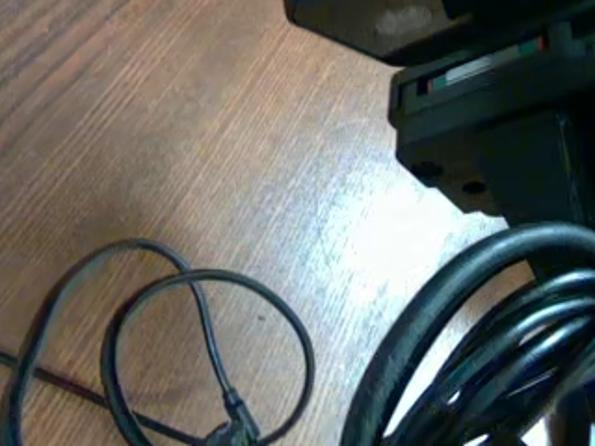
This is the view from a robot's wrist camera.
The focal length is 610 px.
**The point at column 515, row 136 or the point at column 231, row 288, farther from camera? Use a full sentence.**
Of the pair the point at column 515, row 136 and the point at column 231, row 288, the one farther out is the point at column 231, row 288.

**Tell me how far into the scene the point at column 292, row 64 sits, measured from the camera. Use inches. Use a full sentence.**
Seen from the camera, the point at column 292, row 64 lies at a depth of 14.1 inches.

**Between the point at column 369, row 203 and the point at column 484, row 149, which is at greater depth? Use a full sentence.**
Given the point at column 369, row 203 and the point at column 484, row 149, the farther one from the lens is the point at column 369, row 203.

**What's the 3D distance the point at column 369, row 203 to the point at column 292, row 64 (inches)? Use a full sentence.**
The estimated distance from the point at column 292, row 64 to the point at column 369, row 203 is 3.7 inches.

